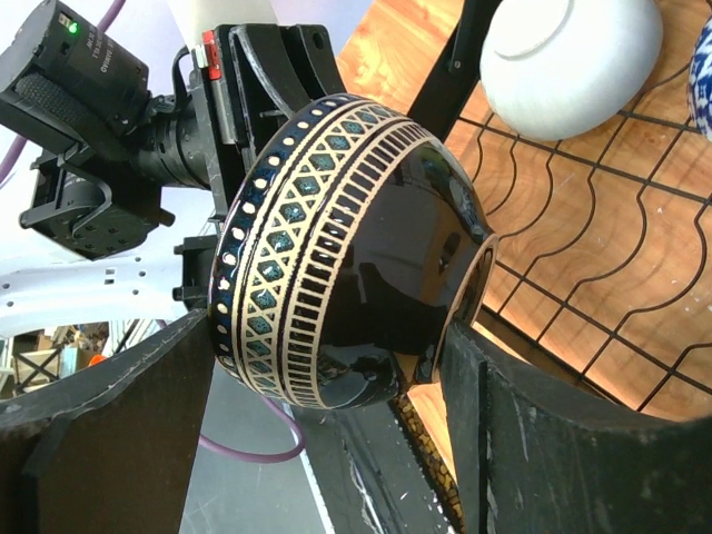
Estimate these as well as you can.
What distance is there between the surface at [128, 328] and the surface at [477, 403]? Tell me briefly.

Just about 39.1 in.

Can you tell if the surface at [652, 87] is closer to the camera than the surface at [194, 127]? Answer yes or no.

no

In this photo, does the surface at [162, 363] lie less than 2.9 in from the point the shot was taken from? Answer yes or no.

no

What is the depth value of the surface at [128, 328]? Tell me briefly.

Estimated at 37.8 in.

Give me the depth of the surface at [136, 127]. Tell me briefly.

10.5 in from the camera.

